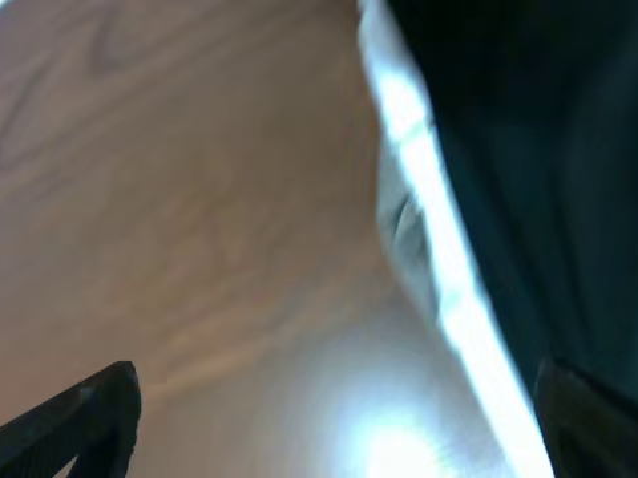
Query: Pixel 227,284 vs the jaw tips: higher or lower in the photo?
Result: higher
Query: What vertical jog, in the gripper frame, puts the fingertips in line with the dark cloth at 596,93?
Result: up 44 millimetres
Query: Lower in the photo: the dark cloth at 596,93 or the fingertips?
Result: the fingertips
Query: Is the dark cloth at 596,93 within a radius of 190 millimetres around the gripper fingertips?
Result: no
